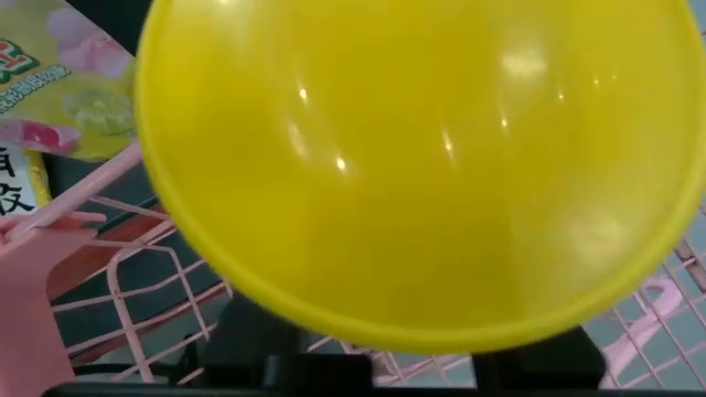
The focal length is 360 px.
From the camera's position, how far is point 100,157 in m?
0.341

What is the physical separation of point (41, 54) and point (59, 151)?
111mm

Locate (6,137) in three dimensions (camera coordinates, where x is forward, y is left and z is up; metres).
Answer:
(0.286, 0.280, 0.054)

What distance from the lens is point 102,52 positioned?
0.253m

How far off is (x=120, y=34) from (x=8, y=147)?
0.197 metres

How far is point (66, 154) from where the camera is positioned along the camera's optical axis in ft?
1.062

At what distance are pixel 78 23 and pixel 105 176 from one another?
16.7 centimetres

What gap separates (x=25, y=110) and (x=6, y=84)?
0.025 m

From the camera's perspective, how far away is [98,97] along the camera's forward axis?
11.00 inches

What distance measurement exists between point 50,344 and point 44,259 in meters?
0.034

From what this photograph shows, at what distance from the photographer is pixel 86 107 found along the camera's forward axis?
28.3 centimetres

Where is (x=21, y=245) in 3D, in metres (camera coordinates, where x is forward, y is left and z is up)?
(0.130, 0.121, -0.015)

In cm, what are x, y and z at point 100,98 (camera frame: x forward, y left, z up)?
(28.1, 20.1, 8.4)

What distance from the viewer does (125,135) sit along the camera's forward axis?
0.325 meters

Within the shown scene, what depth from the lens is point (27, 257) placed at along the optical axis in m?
0.135

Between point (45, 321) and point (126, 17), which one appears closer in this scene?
point (45, 321)

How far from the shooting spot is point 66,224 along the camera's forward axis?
5.49 inches

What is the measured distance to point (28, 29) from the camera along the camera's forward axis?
0.715 ft

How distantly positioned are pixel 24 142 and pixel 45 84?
73 millimetres
